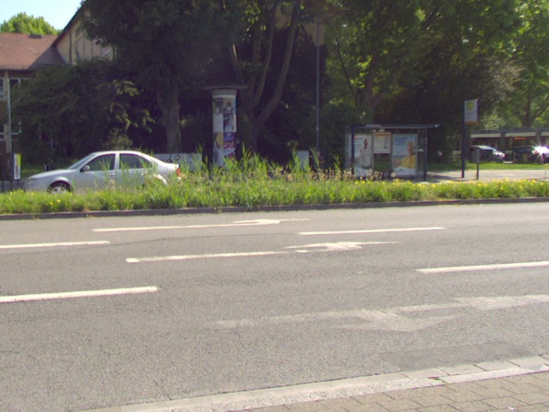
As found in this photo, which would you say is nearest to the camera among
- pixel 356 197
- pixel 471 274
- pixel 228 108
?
pixel 471 274

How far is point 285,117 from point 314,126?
198 inches

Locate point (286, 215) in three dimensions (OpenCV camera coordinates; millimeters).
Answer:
(219, 185, 13284)

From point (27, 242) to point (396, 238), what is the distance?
599cm

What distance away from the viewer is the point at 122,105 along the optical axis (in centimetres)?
3250

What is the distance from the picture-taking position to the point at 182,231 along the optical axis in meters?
10.5

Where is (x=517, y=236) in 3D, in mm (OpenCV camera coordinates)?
(3984, 468, 11284)

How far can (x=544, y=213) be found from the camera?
14.9 m

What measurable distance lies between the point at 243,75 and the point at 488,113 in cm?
1507

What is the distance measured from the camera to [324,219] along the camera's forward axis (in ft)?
41.8

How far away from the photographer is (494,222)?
1312 cm

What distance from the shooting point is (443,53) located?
37.8m

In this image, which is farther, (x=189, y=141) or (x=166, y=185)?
(x=189, y=141)

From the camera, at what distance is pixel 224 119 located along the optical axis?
30277mm

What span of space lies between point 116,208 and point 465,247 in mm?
6753

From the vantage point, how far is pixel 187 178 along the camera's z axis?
45.2 ft

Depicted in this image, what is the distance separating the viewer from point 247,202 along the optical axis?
13.9 metres

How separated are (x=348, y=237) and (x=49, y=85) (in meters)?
27.7

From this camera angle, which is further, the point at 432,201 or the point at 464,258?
the point at 432,201

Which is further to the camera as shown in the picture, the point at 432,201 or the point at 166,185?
the point at 432,201

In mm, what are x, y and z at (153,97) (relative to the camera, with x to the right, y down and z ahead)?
(-7218, -6303, 35510)

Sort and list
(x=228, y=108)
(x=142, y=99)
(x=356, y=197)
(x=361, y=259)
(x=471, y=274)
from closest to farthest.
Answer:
(x=471, y=274) < (x=361, y=259) < (x=356, y=197) < (x=228, y=108) < (x=142, y=99)

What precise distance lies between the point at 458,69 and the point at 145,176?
96.2 ft
